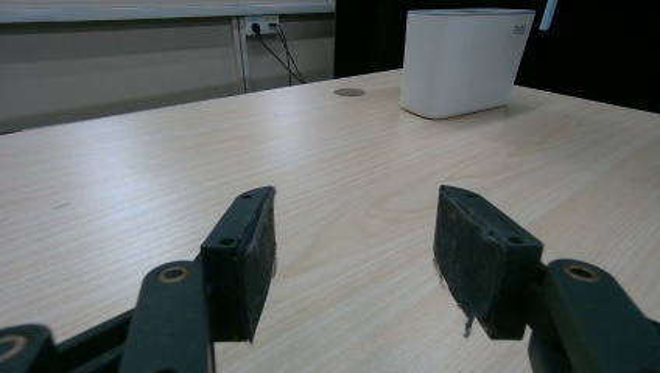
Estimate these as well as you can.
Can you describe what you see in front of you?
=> My two dark gripper fingers are open above a light wood-grain table. A white container stands toward the back right, and a round grey disc is set in the tabletop near it. Behind the table, some dark cables are plugged in at a grey partition, and the area to the right is very dark.
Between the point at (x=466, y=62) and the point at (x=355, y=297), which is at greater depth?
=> The point at (x=466, y=62).
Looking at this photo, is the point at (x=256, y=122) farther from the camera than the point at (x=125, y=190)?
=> Yes.
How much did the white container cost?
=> I can't tell its price from this photo.
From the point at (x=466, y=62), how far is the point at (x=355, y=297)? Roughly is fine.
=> Approx. 31 cm.
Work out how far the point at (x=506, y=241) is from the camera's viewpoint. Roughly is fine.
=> Approx. 7 cm.
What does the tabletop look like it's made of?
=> It looks like light-coloured wood or a wood-grain laminate.
